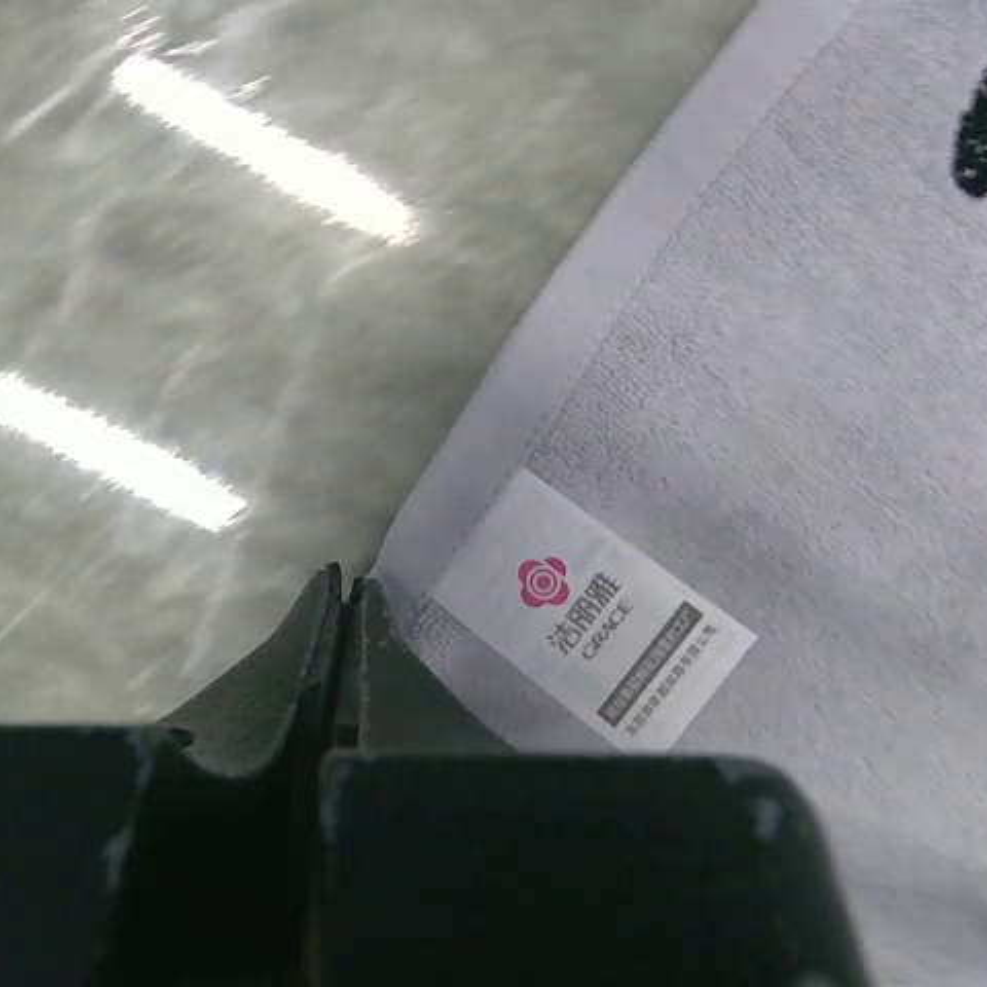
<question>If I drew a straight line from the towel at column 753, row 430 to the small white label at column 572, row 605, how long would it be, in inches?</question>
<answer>Roughly 1.9 inches.</answer>
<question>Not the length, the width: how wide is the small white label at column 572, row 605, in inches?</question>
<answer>Best guess: 1.3 inches.</answer>
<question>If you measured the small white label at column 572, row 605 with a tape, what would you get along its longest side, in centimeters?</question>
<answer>Estimated 5.8 centimeters.</answer>
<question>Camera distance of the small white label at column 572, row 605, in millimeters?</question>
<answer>That's 161 millimeters.</answer>
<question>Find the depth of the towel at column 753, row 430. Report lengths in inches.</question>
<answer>That's 6.1 inches.</answer>
